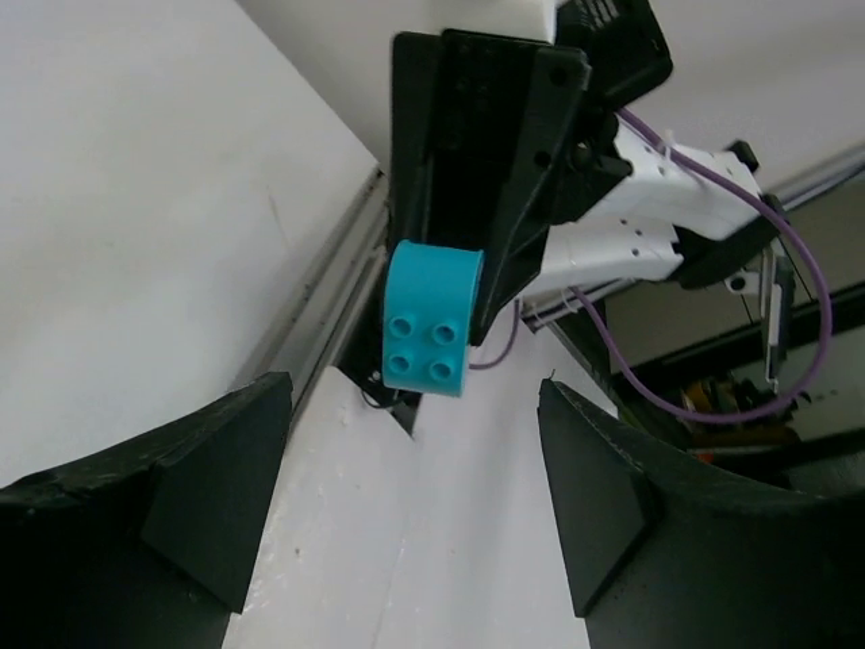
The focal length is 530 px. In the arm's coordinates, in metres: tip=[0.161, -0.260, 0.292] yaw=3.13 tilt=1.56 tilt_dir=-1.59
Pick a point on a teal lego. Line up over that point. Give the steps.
Teal lego: at (430, 291)
Where the gripper would land: (64, 566)
Gap right in the image ≈ 0.013 m
Gap up in the image ≈ 0.050 m
Image right, in the arm's axes = (cos(yaw), sin(yaw)) = (cos(3.13), sin(3.13)) = (-1.000, 0.012)
Image up, in the arm's axes = (-sin(yaw), cos(yaw)) = (-0.012, -1.000)
Move = gap right × image right + gap up × image up = 0.013 × (-1.000, 0.012) + 0.050 × (-0.012, -1.000) = (-0.014, -0.050) m
New position = tip + move = (0.161, -0.260) + (-0.014, -0.050) = (0.147, -0.310) m
Distance to move = √((-0.014)² + (-0.050)²) = 0.052 m
Lined up before moving (within 0.02 m)? 0.052 ≥ 0.02, so no
